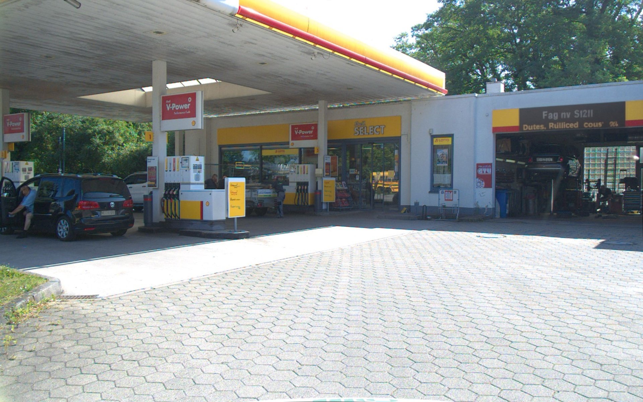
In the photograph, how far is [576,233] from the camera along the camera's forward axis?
48.6 feet

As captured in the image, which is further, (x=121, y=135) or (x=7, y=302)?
(x=121, y=135)

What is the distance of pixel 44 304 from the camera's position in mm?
6877

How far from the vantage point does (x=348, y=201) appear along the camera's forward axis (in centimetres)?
2374

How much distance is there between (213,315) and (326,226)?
11.1 meters

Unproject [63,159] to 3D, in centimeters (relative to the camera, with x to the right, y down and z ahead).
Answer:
(-1726, -238, 3546)

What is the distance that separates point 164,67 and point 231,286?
9.76m

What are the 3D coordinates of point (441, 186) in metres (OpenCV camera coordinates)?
(4.53, -0.42, 21.35)

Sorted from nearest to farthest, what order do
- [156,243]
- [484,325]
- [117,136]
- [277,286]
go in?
[484,325], [277,286], [156,243], [117,136]

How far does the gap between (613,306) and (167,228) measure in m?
11.9

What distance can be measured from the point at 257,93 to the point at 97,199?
386 inches

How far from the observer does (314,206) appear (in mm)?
23361

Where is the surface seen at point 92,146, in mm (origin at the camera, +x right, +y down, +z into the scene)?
(-14919, -3096, 34521)

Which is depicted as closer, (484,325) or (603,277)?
(484,325)

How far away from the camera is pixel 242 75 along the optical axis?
17.9 metres

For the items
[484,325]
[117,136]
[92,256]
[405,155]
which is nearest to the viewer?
[484,325]

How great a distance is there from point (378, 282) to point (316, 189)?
15277 millimetres

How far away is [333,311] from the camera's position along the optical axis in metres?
6.68

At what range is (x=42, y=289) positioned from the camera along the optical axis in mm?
7205

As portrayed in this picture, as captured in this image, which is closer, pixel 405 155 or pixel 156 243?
pixel 156 243

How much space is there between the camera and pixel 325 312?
21.7 ft

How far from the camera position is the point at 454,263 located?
395 inches

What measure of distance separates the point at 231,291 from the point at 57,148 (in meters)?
38.5
